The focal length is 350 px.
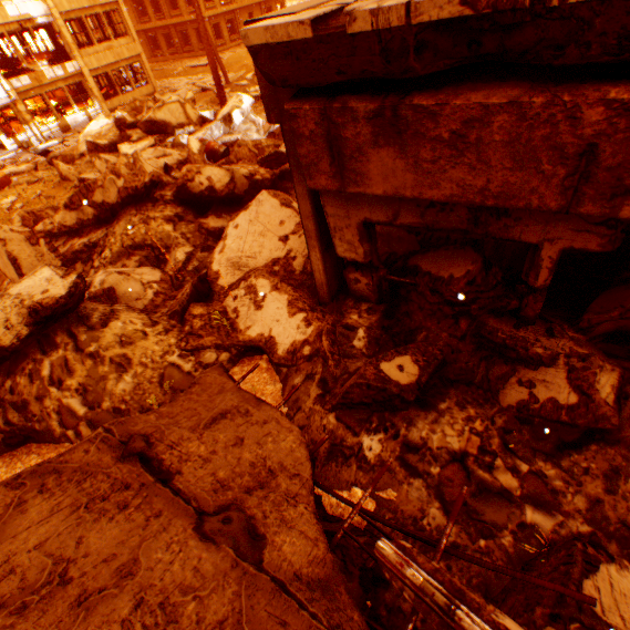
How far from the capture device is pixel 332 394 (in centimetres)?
346

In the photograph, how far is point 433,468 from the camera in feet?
9.63

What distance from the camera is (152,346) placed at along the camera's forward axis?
429 centimetres

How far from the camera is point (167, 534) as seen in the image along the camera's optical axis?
1.97m

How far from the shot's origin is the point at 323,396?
3.49 metres

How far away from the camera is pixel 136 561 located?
72.4 inches

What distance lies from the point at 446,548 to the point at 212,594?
49.9 inches

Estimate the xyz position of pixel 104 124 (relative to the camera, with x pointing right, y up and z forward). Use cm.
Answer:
(-885, 803, 1489)

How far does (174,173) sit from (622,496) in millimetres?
8383

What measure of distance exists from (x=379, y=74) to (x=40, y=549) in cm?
318

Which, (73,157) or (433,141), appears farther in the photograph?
(73,157)

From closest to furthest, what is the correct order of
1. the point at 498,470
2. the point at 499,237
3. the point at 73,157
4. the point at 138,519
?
the point at 138,519
the point at 499,237
the point at 498,470
the point at 73,157

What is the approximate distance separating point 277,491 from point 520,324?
254 centimetres

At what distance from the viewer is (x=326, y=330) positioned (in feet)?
12.7

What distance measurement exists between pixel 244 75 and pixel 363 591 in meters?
33.6

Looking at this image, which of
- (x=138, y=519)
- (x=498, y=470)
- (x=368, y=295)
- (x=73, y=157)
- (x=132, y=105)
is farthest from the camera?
(x=132, y=105)

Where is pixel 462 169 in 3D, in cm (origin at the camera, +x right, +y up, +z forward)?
(92, 91, 220)

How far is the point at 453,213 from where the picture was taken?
8.68ft

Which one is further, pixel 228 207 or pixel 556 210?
pixel 228 207

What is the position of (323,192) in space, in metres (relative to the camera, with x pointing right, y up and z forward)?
(0.08, 1.05, 3.03)

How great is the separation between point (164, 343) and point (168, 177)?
4632mm

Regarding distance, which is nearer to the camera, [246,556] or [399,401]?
[246,556]

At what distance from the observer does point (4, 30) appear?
65.2ft
